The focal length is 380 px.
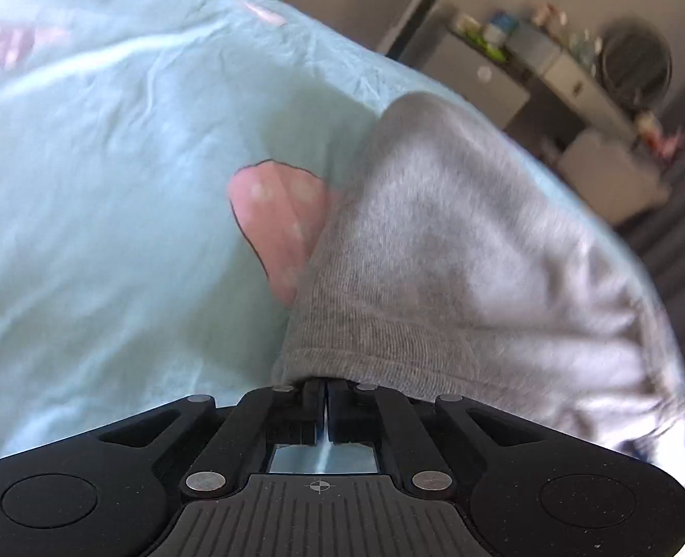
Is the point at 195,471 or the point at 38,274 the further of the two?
the point at 38,274

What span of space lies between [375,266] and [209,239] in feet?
0.271

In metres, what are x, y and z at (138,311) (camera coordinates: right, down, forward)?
(-0.084, 0.014, 0.143)

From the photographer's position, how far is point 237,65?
0.965 feet

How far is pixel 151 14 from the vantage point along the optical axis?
296 millimetres

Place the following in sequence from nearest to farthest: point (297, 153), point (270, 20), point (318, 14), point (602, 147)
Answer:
point (297, 153)
point (270, 20)
point (602, 147)
point (318, 14)

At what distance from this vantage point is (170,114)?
21.7 centimetres

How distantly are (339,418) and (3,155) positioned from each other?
0.216 metres

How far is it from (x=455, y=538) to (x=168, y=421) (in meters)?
0.069

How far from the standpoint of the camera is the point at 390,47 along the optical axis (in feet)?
4.415

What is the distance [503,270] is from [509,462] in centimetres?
17.3

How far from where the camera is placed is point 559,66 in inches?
43.40

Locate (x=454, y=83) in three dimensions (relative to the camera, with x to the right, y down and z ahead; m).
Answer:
(0.422, -0.713, 1.246)

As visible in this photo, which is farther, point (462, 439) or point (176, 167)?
point (176, 167)

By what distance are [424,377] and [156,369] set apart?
10.6 cm

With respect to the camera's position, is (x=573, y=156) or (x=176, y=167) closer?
(x=176, y=167)

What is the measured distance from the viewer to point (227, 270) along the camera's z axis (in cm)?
17.9

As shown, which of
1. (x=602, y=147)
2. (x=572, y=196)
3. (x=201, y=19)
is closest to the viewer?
(x=201, y=19)

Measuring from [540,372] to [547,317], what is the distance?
53 mm

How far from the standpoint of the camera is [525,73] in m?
1.234

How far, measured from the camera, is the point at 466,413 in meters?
0.087

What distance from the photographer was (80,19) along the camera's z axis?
243 millimetres

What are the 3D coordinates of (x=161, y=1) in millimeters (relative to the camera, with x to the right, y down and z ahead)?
(-204, -323, 324)
